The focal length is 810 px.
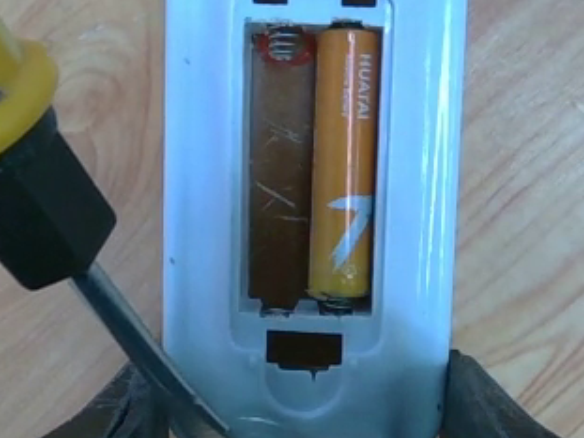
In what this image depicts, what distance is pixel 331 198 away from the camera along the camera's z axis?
129 millimetres

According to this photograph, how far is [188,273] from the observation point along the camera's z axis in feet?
0.433

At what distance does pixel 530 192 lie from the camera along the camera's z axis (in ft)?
0.482

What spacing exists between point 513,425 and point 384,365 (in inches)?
1.20

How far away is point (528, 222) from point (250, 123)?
2.14 inches

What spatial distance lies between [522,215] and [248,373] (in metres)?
0.057

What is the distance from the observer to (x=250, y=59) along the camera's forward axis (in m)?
0.131

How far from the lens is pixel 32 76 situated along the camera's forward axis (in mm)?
71

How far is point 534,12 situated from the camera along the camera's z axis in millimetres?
145

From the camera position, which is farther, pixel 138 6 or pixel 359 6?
pixel 138 6

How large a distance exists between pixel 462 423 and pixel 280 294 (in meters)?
0.036

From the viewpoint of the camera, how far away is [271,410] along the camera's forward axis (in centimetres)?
13.4

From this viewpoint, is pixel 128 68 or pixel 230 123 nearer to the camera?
pixel 230 123

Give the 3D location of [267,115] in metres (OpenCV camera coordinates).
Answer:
(-0.004, -0.016, 0.132)

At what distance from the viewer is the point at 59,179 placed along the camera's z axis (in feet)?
0.246

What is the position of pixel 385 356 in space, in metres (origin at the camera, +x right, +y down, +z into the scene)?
(0.015, 0.023, 0.132)

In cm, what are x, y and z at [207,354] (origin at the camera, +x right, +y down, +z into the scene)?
(-1.4, 2.2, 13.3)

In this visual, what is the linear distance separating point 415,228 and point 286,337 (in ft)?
0.090

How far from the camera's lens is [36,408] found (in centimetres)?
15.5

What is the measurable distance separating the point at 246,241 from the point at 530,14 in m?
0.065

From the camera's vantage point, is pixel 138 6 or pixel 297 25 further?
pixel 138 6
